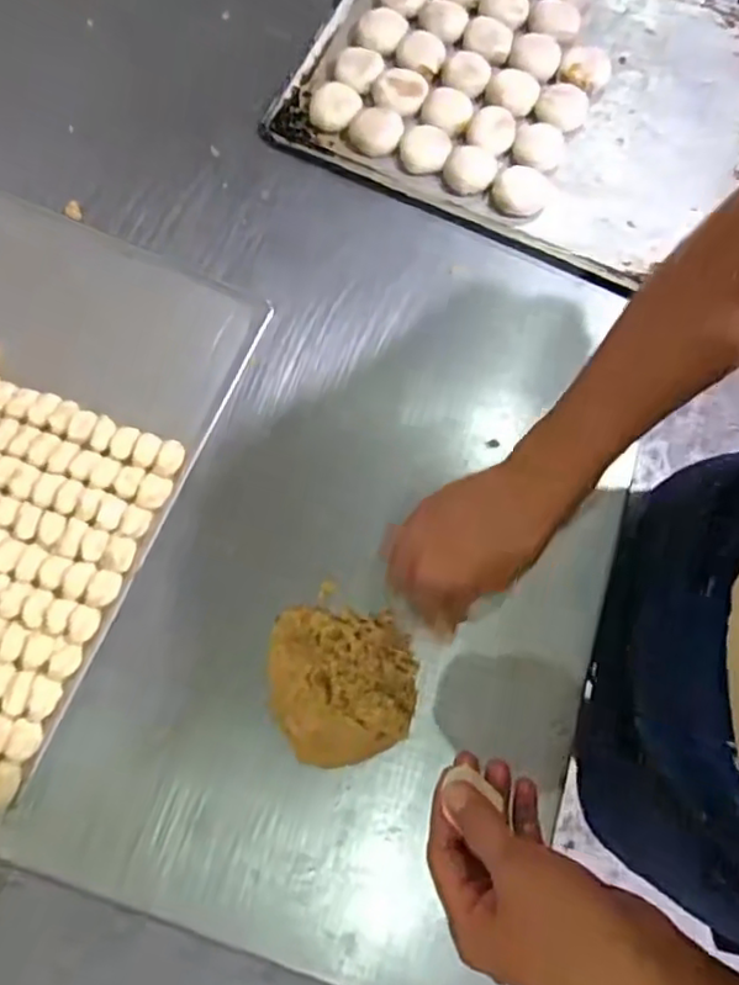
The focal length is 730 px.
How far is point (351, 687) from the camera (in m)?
0.539
